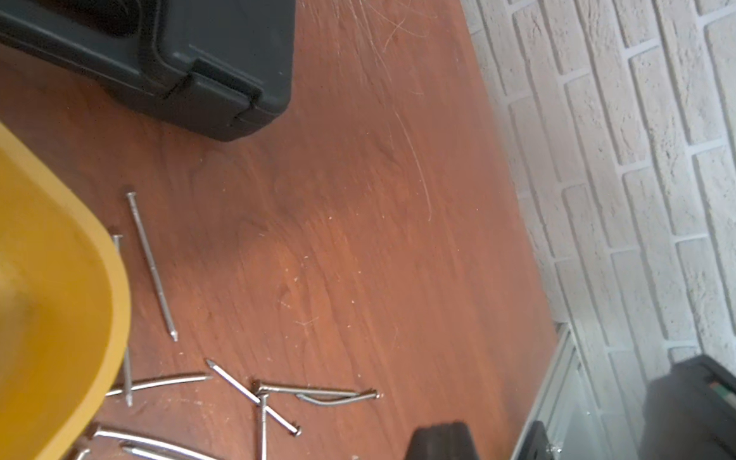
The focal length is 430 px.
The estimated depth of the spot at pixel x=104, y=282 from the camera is 7 in.
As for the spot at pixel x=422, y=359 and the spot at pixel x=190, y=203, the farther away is the spot at pixel x=422, y=359.
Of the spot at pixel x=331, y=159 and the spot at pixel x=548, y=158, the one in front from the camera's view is the spot at pixel x=331, y=159.
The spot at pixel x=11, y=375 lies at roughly 8 in from the camera.
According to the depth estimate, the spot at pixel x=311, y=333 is 12 in from the camera.
